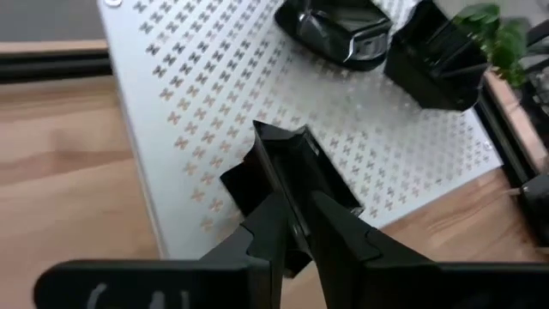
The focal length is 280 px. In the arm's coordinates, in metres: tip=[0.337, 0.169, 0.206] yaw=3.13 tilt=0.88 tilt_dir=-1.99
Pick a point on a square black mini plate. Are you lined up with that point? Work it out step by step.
Square black mini plate: pixel (287, 167)
Where the gripper would land if lowered straight down: (248, 230)
Error right in the image: about 0.007 m
Error up in the image: about 0.026 m
Image right, in the arm's axes = (cos(yaw), sin(yaw)) = (cos(3.13), sin(3.13)) = (-1.000, 0.012)
Image up, in the arm's axes = (-sin(yaw), cos(yaw)) = (-0.012, -1.000)
Move = error right * image right + error up * image up = 0.007 * (-1.000, 0.012) + 0.026 * (-0.012, -1.000) = (-0.007, -0.026) m
New position = tip + move = (0.337, 0.169) + (-0.007, -0.026) = (0.330, 0.143) m
Distance to move = sqrt((-0.007)^2 + (-0.026)^2) = 0.027 m
Lined up (within 0.02 m)? 0.027 >= 0.02, so no
